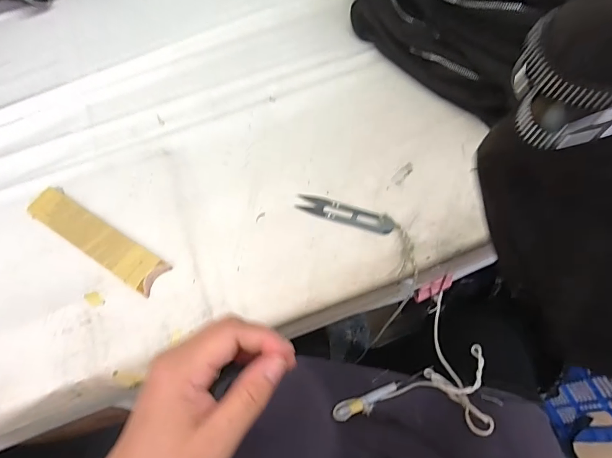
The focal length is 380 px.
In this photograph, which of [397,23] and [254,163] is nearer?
[254,163]

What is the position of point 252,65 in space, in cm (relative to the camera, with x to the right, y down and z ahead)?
(-7.6, -23.1, 54.3)

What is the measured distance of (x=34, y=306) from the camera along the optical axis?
346 millimetres

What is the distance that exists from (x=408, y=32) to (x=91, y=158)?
0.42 meters

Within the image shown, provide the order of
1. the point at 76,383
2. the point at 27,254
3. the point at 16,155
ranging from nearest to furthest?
the point at 76,383 → the point at 27,254 → the point at 16,155

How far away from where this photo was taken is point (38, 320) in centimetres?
33.9

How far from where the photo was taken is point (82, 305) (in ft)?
1.14

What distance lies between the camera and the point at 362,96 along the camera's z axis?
48.6cm

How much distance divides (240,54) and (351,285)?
14.82 inches

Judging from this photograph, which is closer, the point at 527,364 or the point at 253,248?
the point at 253,248

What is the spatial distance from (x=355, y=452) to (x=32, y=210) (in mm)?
438

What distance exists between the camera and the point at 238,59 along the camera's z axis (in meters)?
0.54

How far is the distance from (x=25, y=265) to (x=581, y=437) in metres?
1.11

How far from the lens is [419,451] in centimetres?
42.8

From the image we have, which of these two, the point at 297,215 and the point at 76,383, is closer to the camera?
the point at 76,383

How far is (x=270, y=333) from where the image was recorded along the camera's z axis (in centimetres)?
23.8

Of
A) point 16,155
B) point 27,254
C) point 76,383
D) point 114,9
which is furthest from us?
point 114,9

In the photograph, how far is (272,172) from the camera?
0.43m

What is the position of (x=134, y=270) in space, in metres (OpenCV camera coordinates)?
(-0.163, 0.040, 0.364)

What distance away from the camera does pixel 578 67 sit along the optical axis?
0.496 ft

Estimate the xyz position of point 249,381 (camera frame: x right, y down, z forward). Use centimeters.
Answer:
(-3.3, 8.9, 22.3)

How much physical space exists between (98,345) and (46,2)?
0.59 metres

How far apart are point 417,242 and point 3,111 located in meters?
0.54
